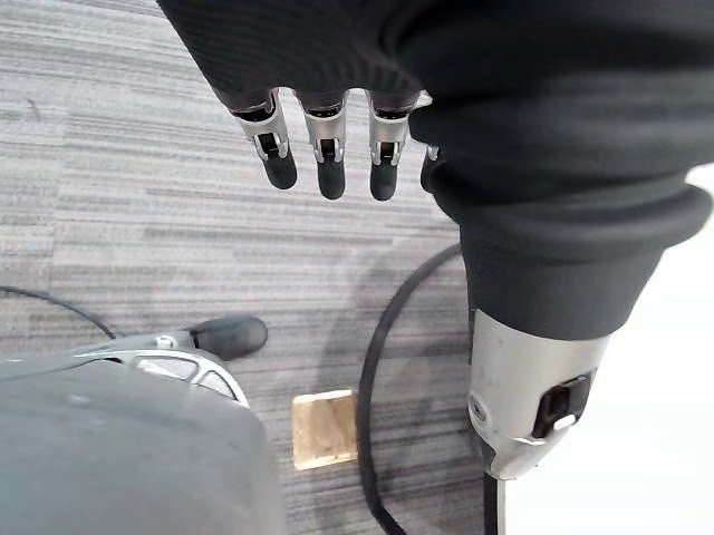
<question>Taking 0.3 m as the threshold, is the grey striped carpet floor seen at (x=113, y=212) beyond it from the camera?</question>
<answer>Yes</answer>
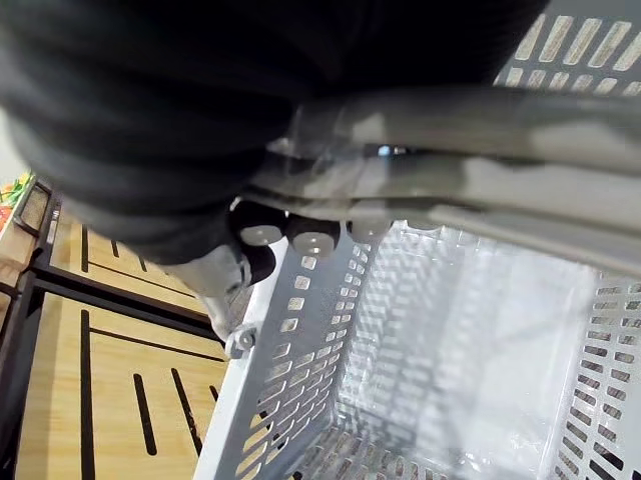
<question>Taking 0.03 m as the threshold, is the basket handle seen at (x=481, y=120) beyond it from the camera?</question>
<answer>Yes</answer>
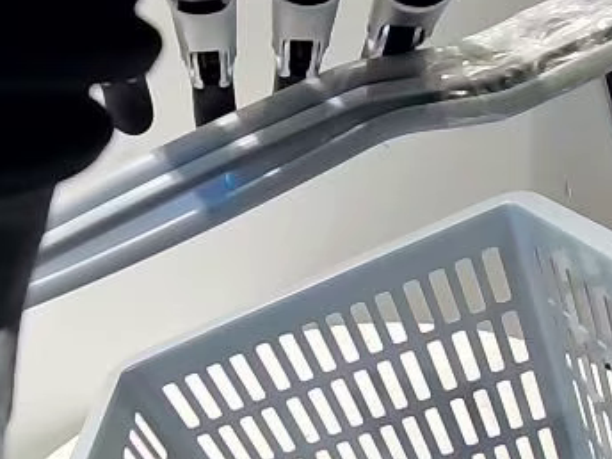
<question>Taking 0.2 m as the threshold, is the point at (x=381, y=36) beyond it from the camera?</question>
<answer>No</answer>
